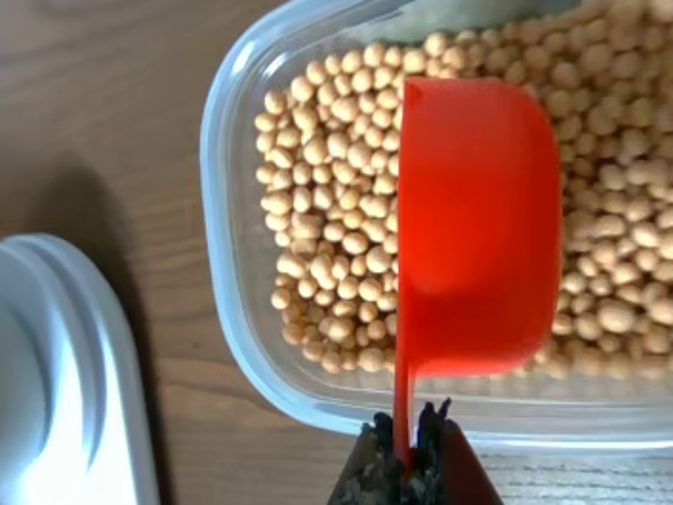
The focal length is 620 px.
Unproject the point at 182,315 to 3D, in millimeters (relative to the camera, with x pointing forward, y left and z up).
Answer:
(310, 75, -31)

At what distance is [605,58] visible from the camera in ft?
0.48

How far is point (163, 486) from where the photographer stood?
1.074 feet

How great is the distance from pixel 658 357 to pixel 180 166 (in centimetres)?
23.4

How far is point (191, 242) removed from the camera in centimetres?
30.2

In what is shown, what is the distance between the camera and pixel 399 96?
0.17m

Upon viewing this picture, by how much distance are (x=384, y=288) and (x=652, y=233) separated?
2.83 inches

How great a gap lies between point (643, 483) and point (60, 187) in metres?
0.33

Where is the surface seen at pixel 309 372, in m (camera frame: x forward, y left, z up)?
(0.177, 0.007, -0.034)

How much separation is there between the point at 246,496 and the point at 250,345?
0.14 meters

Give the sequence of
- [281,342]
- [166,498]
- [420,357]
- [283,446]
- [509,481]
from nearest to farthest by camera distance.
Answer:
[420,357] < [281,342] < [509,481] < [283,446] < [166,498]

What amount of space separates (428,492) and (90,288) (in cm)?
27.9

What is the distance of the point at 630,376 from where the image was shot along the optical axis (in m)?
0.14

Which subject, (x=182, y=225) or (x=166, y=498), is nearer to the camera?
(x=182, y=225)

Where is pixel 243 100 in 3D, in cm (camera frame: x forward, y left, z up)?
(18.3, 2.7, 4.4)

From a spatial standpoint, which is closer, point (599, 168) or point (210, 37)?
point (599, 168)

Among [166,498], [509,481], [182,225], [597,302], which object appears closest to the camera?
[597,302]

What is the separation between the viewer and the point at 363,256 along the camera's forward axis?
0.18m

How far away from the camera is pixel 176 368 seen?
0.31 m

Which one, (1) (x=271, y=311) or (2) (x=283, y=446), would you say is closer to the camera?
(1) (x=271, y=311)

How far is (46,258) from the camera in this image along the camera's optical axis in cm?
32.8

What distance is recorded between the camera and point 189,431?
0.31 meters
